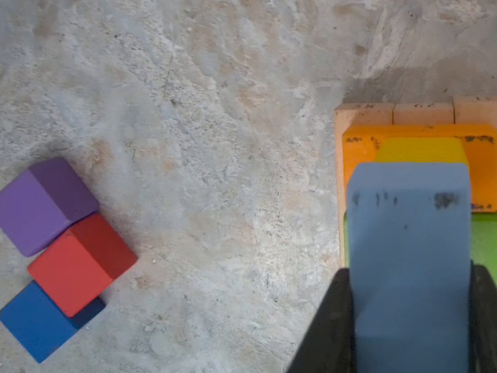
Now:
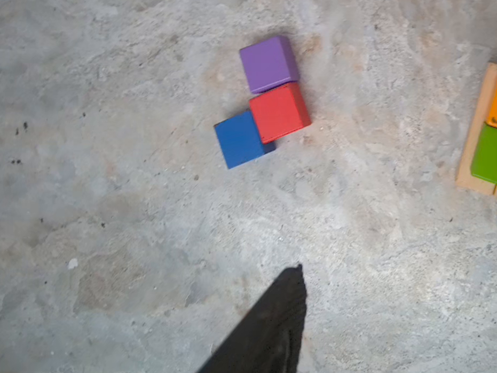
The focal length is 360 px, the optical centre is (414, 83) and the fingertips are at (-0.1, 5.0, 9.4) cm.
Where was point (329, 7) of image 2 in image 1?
[99, 96]
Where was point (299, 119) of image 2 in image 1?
[105, 270]
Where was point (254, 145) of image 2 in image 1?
[59, 323]
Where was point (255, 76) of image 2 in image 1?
[20, 234]
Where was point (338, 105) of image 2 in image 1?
[163, 223]
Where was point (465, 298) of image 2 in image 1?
out of view
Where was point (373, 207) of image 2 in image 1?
[258, 337]
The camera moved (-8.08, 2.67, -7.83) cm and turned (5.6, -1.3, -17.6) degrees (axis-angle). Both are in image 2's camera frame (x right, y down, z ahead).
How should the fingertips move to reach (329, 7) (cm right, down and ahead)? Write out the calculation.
Same point in image 1: (99, 96)
Lens distortion: small
Corrected for the turn = (99, 96) rotated by (-5.6, 1.3, 17.6) degrees = (120, 38)
Disparity in x = 120 - 329 = -209 px
Pixels from centre = 120 - 414 = -294 px
Depth = (focal length * move right - pixels from centre * move ahead) / disparity = (360 * (-8.08) - (-294) * (-7.83)) / (-209) = (-2908.8 - 2302.02) / (-209) = -5210.82 / (-209) = 24.9 cm
Right of the camera ≈ -5.9 cm
Down from the camera ≈ -4.9 cm
Offset = (right, down, depth) - fingertips = (-5.9, -4.9, 24.9) - (-0.1, 5.0, 9.4) = (-5.8, -9.9, 15.5) cm
Between the fingers? no
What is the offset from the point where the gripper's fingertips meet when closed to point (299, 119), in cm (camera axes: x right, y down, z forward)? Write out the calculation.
Same point in image 1: (105, 270)
Lens distortion: small
Corrected for the turn = (105, 270) rotated by (-5.6, 1.3, 17.6) degrees = (58, 206)
Disparity in x = 58 - 299 = -241 px
Pixels from centre = 58 - 414 = -356 px
Depth = (focal length * move right - pixels from centre * move ahead) / disparity = (360 * (-8.08) - (-356) * (-7.83)) / (-241) = (-2908.8 - 2787.48) / (-241) = -5696.28 / (-241) = 23.6 cm
Right of the camera ≈ -7.5 cm
Down from the camera ≈ 2.2 cm
Offset = (right, down, depth) - fingertips = (-7.5, 2.2, 23.6) - (-0.1, 5.0, 9.4) = (-7.4, -2.8, 14.2) cm
Between the fingers? no
